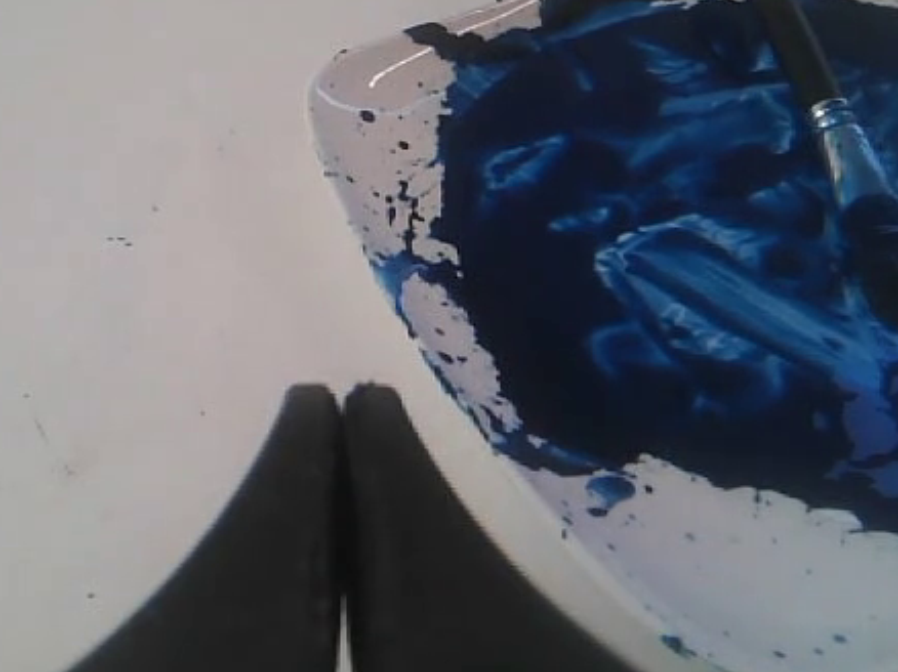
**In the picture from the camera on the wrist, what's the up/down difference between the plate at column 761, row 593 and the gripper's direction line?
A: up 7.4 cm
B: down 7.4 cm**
B

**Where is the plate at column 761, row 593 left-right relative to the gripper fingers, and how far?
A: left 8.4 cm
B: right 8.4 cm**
B

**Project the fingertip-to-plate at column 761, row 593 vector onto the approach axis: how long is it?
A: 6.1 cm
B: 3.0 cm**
A

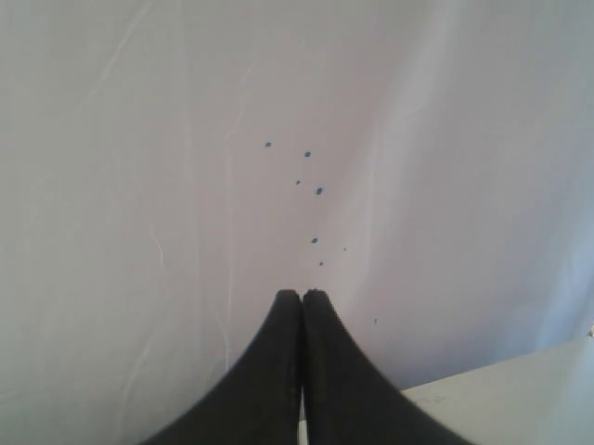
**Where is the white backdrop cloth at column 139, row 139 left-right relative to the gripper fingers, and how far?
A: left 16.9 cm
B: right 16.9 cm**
A

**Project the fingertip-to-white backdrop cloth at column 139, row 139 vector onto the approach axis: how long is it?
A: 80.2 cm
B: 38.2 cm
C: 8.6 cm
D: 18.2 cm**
B

